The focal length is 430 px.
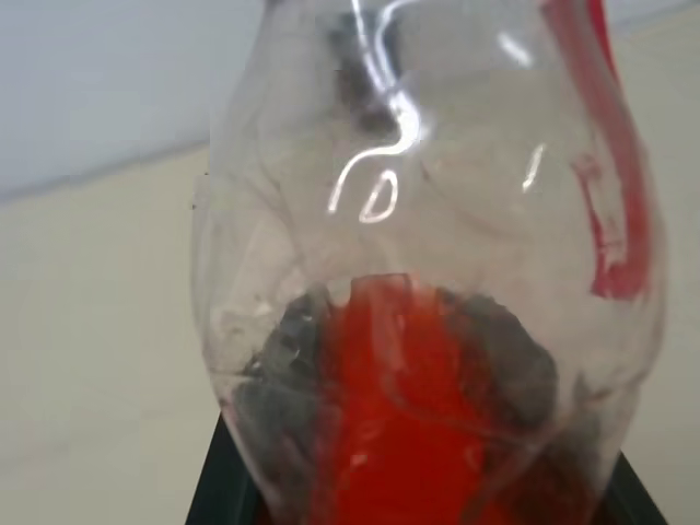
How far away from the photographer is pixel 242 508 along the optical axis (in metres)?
0.058

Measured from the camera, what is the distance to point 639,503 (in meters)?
0.065

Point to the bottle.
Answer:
(426, 273)

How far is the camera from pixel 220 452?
66mm
